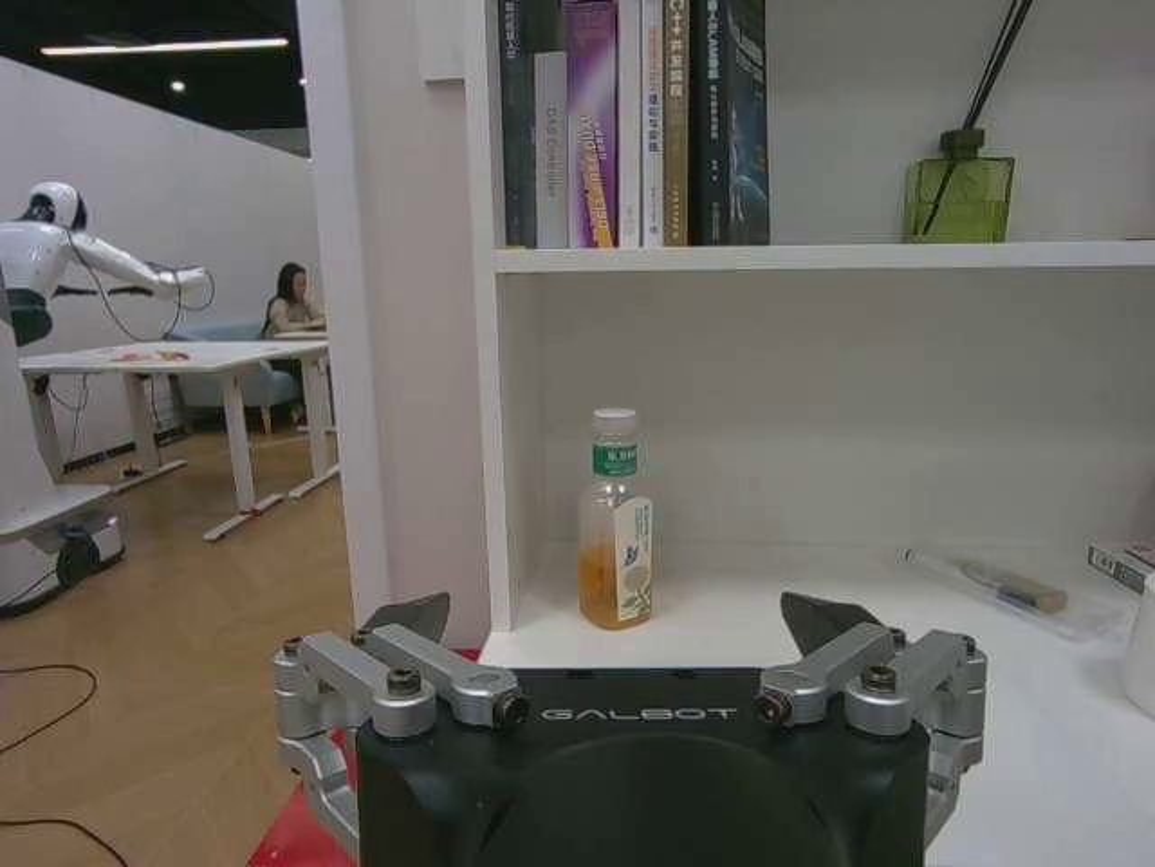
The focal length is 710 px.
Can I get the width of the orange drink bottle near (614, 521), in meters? I'd put it at 0.070 meters.
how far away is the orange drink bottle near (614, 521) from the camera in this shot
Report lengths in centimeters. The camera is 63.7 centimeters from the orange drink bottle near (614, 521).
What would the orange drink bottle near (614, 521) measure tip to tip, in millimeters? It's about 205 millimeters long.
